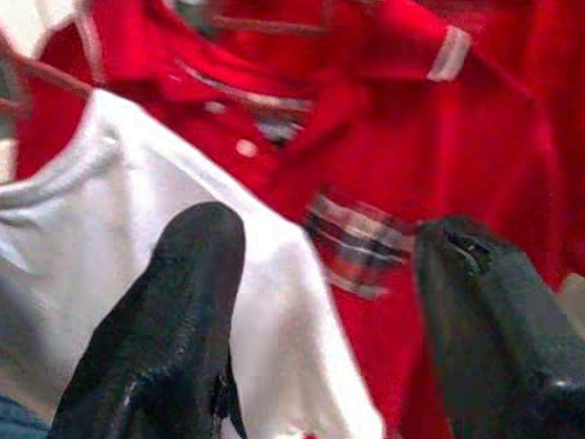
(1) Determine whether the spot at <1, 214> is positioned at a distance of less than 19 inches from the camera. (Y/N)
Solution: Y
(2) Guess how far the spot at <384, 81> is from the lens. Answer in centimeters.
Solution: approximately 32.8 centimeters
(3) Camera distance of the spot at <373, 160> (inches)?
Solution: approximately 14.0 inches
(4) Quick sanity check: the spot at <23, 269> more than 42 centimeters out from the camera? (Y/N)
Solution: N
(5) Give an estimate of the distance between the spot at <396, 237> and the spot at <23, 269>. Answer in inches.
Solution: approximately 9.7 inches
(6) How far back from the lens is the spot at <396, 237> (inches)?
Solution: approximately 14.9 inches
